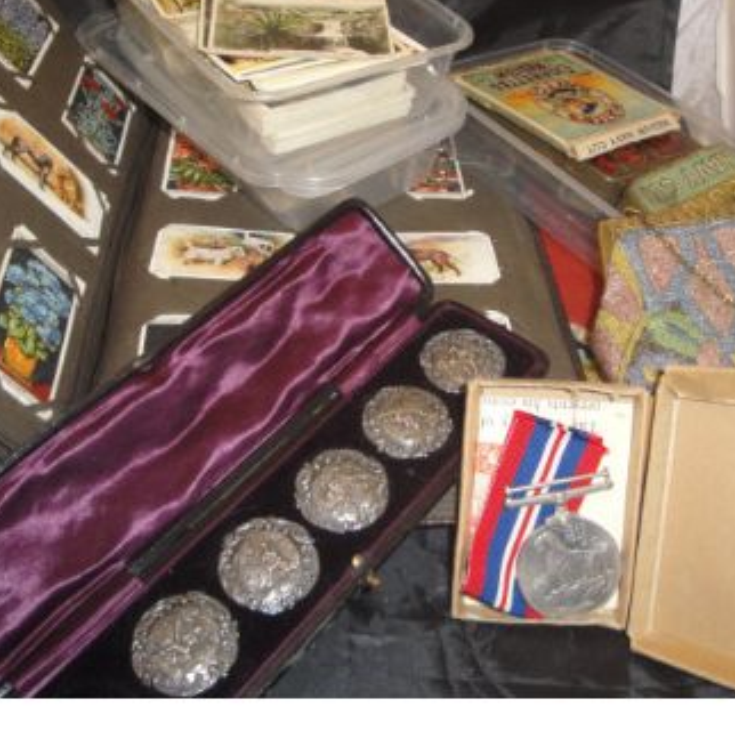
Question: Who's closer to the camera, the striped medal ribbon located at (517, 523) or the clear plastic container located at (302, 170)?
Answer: The striped medal ribbon.

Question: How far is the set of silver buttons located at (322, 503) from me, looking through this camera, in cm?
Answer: 39.8 cm.

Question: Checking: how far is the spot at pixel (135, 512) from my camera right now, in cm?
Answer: 39.4 cm.

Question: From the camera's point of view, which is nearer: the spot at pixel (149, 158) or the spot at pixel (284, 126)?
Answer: The spot at pixel (284, 126).

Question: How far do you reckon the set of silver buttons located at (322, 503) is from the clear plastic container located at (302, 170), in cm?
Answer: 13.1 cm.

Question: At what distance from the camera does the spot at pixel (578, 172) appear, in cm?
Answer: 51.1 cm.

